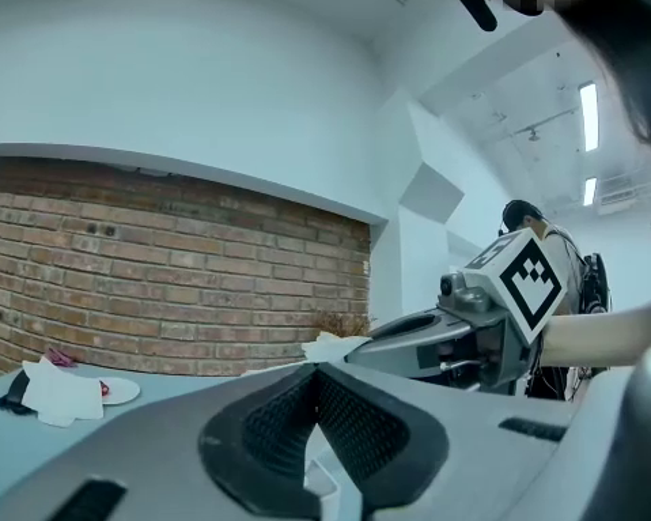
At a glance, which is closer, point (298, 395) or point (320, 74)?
point (298, 395)

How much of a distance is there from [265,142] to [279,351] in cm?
77.4

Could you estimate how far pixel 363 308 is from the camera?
94.7cm

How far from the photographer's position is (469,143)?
2.055 metres

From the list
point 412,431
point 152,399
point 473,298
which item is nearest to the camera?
point 412,431

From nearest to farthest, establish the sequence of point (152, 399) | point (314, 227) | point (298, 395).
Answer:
point (298, 395)
point (152, 399)
point (314, 227)

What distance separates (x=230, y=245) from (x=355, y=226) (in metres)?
0.589

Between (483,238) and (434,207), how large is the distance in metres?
0.990

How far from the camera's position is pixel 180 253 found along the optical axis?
58.9 centimetres

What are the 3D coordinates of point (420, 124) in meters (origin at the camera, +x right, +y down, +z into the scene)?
(0.485, -0.682, 0.883)

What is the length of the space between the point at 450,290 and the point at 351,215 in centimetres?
75.3

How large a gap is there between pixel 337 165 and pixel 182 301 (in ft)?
2.582

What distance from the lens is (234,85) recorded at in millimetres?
633

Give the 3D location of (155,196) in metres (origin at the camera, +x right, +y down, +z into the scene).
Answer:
(-0.583, -0.225, 0.563)

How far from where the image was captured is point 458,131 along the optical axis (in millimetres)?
1941

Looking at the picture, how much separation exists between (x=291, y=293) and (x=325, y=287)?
0.156m

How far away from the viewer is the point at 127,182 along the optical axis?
20.06 inches

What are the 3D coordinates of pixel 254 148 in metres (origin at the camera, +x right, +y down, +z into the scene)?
(-0.242, -0.392, 0.642)

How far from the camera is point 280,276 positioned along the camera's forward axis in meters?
0.764

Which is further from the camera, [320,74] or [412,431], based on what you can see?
[320,74]

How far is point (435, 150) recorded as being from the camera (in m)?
0.891

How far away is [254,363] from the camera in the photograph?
656 mm

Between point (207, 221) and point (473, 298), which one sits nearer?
point (473, 298)
